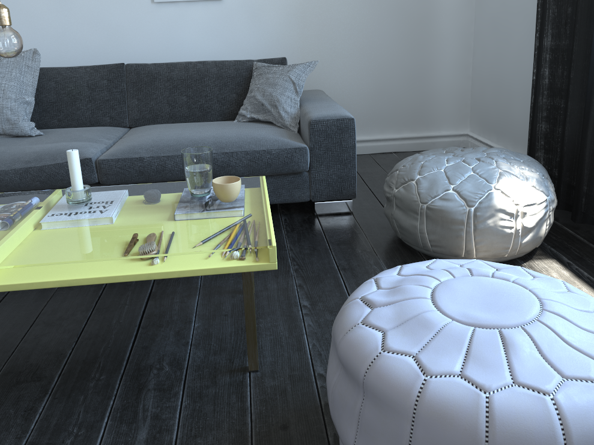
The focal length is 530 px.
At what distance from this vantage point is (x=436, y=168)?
203 centimetres

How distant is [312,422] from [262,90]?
6.30 feet

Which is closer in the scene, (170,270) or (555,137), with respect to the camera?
(170,270)

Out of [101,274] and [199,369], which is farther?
[199,369]

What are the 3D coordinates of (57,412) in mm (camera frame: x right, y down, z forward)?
(-597, 470, 1391)

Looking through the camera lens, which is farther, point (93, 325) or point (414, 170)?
point (414, 170)

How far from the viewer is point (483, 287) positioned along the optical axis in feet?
3.61

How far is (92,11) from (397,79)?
202 centimetres

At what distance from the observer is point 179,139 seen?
2495mm

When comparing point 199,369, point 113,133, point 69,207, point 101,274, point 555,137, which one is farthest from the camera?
point 69,207

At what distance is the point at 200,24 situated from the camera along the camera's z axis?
3.26m

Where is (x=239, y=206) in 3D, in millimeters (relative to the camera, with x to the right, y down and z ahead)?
(-1214, -354, 11179)

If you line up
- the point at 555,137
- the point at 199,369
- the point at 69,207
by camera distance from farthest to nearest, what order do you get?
1. the point at 69,207
2. the point at 555,137
3. the point at 199,369

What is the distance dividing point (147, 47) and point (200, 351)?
2.34m

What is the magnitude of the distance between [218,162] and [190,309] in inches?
31.1

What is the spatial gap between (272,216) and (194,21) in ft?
4.92

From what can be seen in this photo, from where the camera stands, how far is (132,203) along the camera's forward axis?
1065cm

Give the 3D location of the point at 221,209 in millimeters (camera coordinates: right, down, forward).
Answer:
(-1568, -289, 11097)

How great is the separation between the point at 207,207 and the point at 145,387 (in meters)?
9.72

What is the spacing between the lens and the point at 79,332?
172 cm

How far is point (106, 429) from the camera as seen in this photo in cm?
133

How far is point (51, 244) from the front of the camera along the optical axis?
32.1ft

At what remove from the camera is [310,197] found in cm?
254
